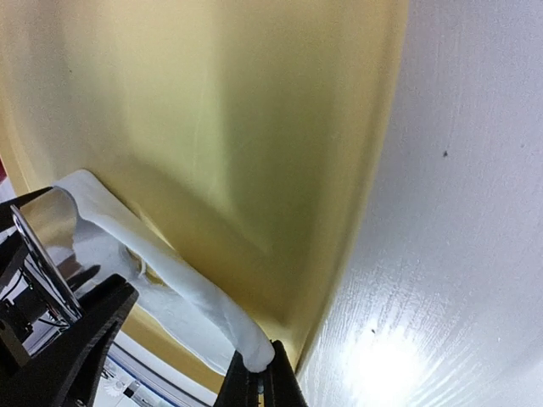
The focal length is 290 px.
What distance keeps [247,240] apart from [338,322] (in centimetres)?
3.9

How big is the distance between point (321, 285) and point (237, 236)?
0.091 ft

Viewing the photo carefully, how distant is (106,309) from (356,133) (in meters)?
0.10

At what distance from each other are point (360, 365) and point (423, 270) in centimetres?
5.5

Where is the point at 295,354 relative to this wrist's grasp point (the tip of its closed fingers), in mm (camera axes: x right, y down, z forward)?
(10, 10, 15)

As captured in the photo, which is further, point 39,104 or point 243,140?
point 39,104

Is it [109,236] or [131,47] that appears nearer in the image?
[131,47]

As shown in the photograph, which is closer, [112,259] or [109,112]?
[109,112]

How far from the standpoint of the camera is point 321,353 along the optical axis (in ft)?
0.33

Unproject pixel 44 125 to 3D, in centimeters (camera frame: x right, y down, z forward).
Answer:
(-11.0, -3.9, 11.3)

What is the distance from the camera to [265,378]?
74 millimetres

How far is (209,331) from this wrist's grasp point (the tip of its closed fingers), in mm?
35

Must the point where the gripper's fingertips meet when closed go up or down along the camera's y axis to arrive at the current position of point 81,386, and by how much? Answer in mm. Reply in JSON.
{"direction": "down", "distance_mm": 31}

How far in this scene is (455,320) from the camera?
64 mm

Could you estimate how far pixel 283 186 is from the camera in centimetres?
6.6

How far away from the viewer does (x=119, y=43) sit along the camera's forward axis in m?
0.07

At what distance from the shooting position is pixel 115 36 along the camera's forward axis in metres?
0.07

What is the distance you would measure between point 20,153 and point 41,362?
0.521 feet

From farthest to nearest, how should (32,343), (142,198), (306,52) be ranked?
(32,343) → (142,198) → (306,52)

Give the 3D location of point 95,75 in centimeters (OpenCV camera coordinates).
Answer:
(-5.5, -4.2, 7.7)

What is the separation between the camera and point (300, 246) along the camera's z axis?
0.242 ft

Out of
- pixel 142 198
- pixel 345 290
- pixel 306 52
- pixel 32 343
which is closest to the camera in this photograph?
pixel 306 52

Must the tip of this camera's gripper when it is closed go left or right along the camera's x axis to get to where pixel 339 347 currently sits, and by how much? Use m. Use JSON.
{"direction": "right", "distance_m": 0.024}

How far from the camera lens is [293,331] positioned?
0.318 feet

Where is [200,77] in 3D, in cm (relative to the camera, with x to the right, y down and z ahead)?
(-1.5, -2.9, 6.1)

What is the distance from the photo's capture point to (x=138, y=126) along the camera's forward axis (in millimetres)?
79

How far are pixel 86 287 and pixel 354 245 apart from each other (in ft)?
0.32
